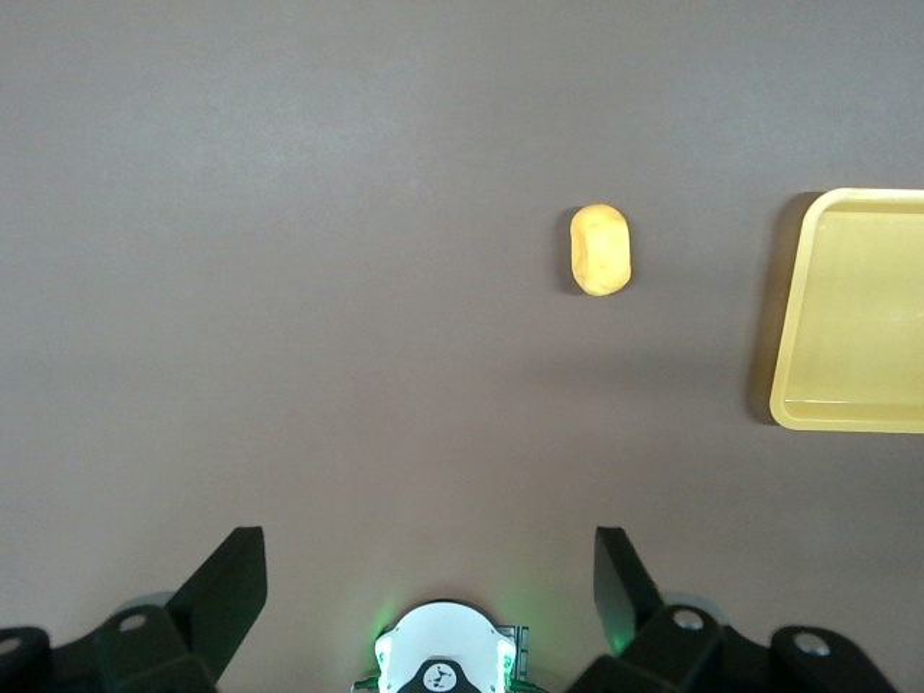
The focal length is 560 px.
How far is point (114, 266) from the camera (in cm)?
61.4
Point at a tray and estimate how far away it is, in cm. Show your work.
Position in the image: (848, 374)
Opposite edges: (846, 189), (846, 429)
Apparent size = 429 - 189 = 240 px
True size ≈ 26.0 cm
Distance = focal length × true size / apparent size = 560 × 26.0 / 240 = 60.7 cm
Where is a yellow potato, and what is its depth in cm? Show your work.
Position in the image: (601, 266)
Opposite edges: (599, 204), (602, 295)
Apparent size = √((602 - 599)² + (295 - 204)²) = 91 px
True size ≈ 8.9 cm
Distance = focal length × true size / apparent size = 560 × 8.9 / 91 = 54.8 cm
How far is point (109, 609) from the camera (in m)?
0.741
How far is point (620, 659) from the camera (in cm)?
8.9
